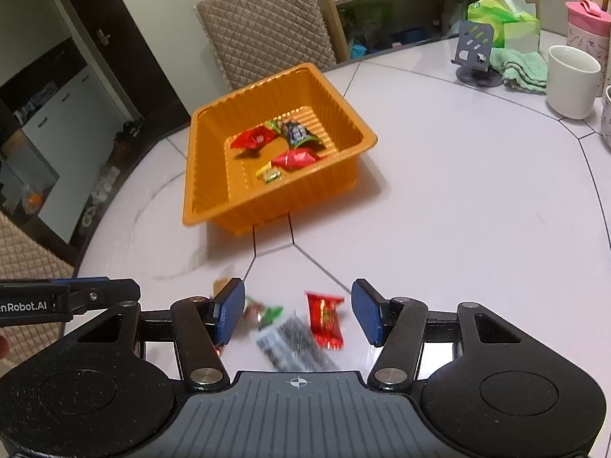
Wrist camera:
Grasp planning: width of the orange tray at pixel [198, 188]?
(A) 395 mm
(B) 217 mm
(B) 217 mm

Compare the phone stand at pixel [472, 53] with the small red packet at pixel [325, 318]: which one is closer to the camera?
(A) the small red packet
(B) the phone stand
(A) the small red packet

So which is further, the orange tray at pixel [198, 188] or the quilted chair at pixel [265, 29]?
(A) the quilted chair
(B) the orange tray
(A) the quilted chair

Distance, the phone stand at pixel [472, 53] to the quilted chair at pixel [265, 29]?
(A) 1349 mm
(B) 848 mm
(B) 848 mm

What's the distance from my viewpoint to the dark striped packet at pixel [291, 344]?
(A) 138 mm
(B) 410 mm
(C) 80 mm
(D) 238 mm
(D) 238 mm

